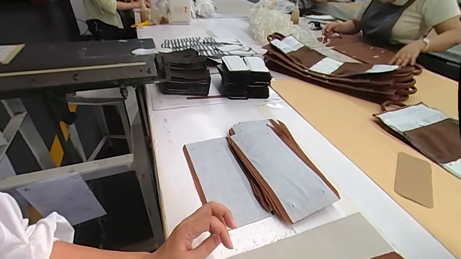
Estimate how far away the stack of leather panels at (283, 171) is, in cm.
54.7
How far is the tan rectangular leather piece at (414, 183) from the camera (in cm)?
53.6
